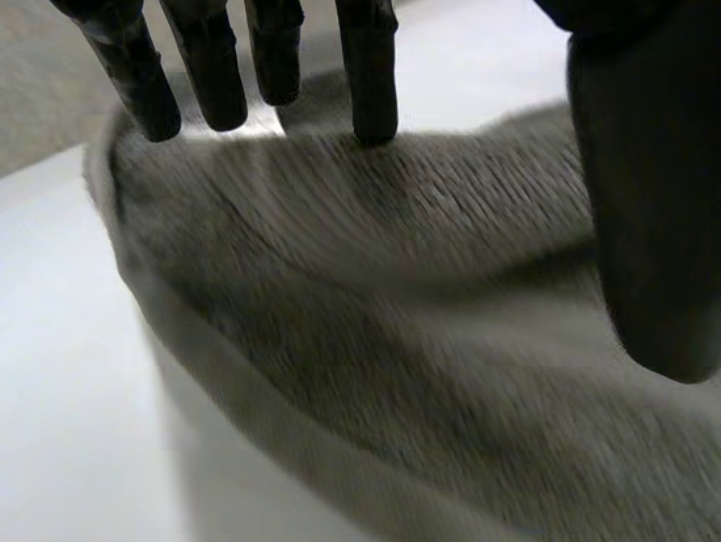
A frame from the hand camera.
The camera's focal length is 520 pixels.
Question: Estimate the distance between the camera and the surface at (x=102, y=332). Reply in plain English.
Answer: Close to 27.7 cm.

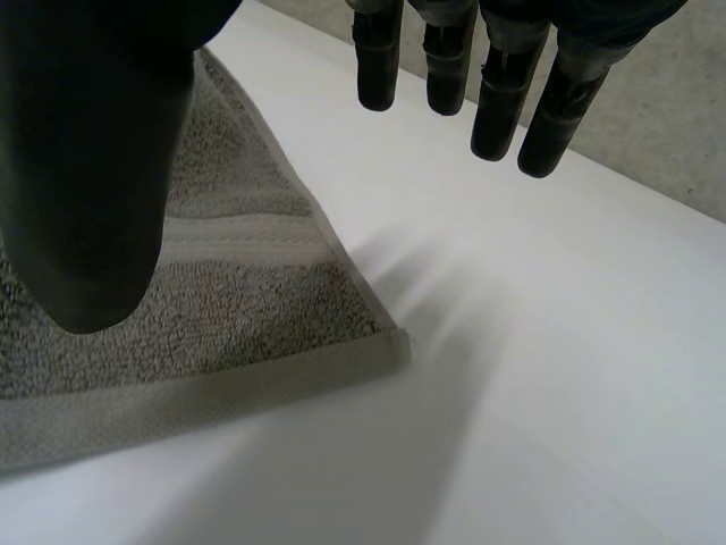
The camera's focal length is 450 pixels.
Question: Estimate the distance between the camera and the surface at (x=669, y=335). Reply in plain English.
Answer: Close to 28.9 cm.

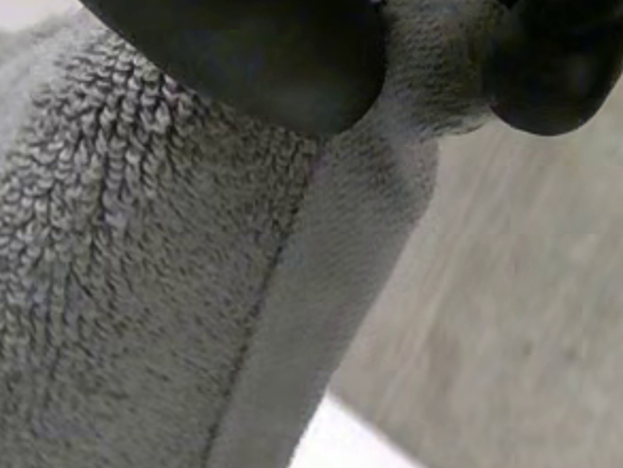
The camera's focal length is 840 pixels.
Question: Estimate the distance between the camera and the surface at (x=556, y=232). Reply in plain English.
Answer: Close to 68.5 cm.

